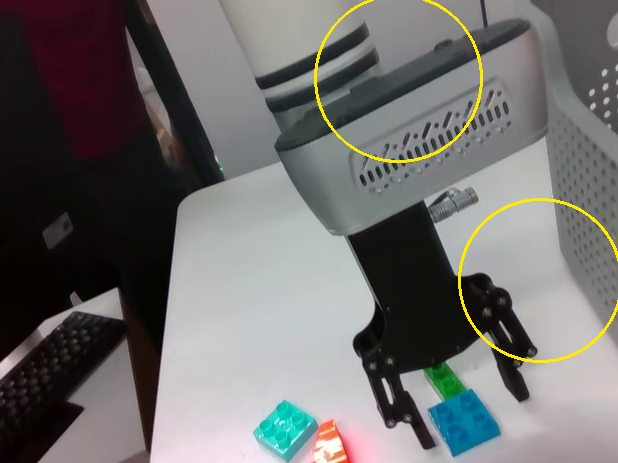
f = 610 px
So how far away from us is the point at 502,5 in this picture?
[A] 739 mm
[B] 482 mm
[A]
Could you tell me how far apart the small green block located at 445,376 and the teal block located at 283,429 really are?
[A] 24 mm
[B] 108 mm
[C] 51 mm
[B]
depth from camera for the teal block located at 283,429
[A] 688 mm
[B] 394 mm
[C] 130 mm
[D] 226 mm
[B]
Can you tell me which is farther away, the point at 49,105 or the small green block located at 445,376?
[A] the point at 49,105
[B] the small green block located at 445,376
[A]
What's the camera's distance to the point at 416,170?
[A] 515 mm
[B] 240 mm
[B]
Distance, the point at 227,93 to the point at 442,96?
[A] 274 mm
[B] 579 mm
[B]
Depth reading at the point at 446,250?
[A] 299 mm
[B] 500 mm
[B]
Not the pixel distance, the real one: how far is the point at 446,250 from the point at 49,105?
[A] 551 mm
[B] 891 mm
[A]
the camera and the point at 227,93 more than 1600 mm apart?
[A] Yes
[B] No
[B]
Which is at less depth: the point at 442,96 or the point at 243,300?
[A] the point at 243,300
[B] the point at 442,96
[B]
